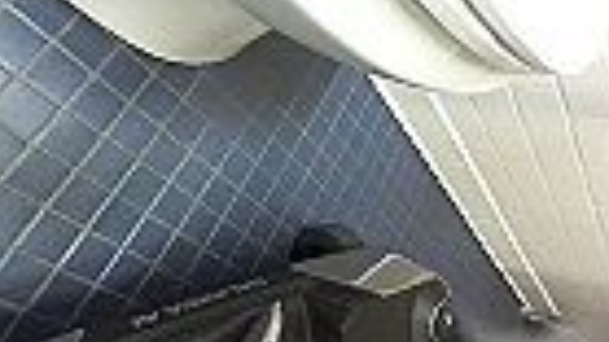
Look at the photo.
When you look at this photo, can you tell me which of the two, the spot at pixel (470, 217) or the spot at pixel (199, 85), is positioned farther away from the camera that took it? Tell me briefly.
The spot at pixel (470, 217).
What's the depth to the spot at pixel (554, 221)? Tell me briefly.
100.3 centimetres, roughly.
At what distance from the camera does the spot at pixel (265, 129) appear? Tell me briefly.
Around 66.8 centimetres.
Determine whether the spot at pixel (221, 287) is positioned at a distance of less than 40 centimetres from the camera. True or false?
False
